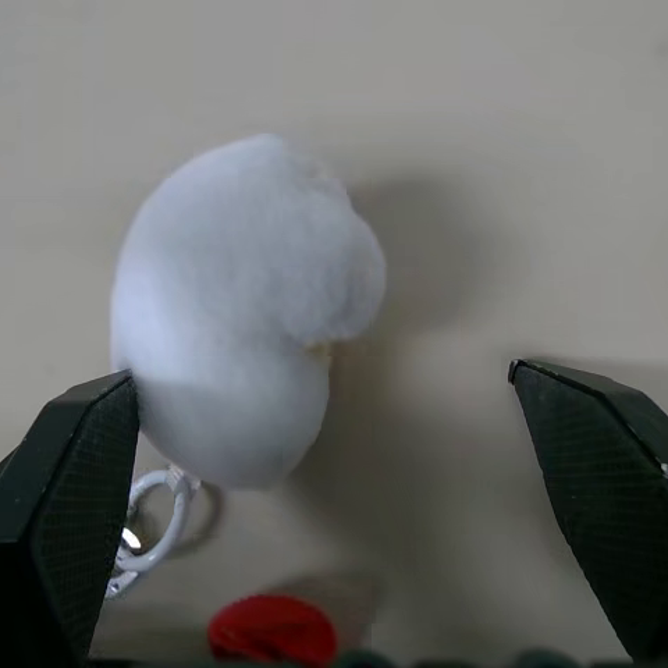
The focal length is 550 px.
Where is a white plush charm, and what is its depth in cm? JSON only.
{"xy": [240, 313], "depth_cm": 8.5}
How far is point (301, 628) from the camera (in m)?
0.095
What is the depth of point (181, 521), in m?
0.114
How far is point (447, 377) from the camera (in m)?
0.110
